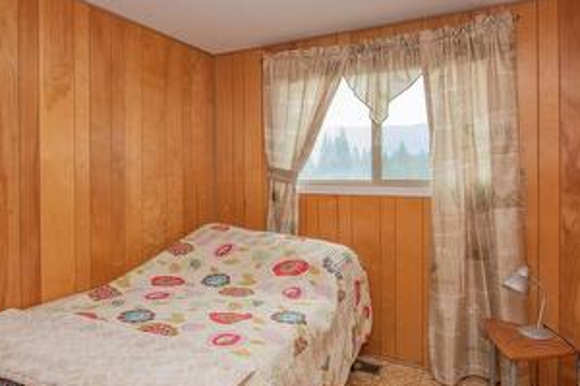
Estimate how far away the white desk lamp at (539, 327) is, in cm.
201.2
